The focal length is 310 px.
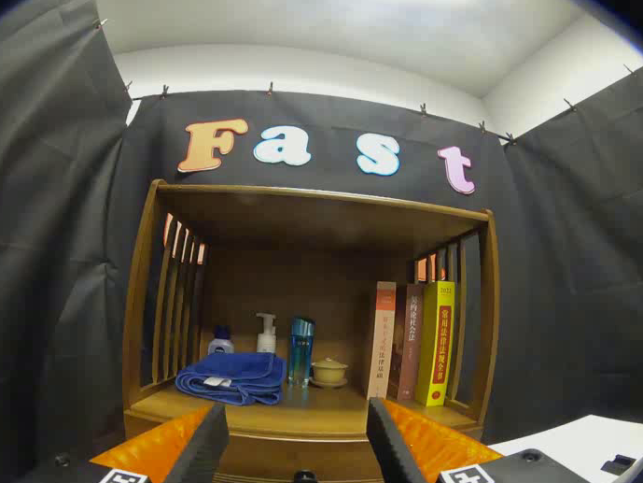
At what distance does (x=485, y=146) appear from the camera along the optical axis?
1.511m

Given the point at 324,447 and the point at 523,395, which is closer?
the point at 324,447

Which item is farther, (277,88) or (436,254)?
(277,88)

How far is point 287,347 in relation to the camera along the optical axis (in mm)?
730

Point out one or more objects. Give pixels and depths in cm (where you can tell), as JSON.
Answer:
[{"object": "white table", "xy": [586, 445]}, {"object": "folded blue towel", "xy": [233, 378], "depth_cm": 47.8}, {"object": "countertop", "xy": [306, 411], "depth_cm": 45.4}, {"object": "blue tumbler", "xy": [300, 351], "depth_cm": 67.7}, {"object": "wooden cabinet", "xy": [156, 309]}]

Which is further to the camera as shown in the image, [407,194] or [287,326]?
[407,194]

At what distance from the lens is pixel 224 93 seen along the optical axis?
1499 mm

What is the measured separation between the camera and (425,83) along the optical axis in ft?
6.614

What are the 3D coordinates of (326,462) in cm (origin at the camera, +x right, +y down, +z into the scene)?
(1.5, 34.7, 31.7)

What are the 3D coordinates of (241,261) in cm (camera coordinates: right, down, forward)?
(-21.4, 5.7, 79.8)

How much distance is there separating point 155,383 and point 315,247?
0.521m

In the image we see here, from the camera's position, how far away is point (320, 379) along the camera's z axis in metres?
0.642

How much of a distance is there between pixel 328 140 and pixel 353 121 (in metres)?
0.224

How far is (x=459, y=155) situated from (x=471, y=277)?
81.0 cm

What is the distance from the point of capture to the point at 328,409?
0.470m

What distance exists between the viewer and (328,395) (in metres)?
0.577

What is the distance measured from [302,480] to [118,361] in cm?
101.0

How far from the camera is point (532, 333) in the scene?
3.657 feet
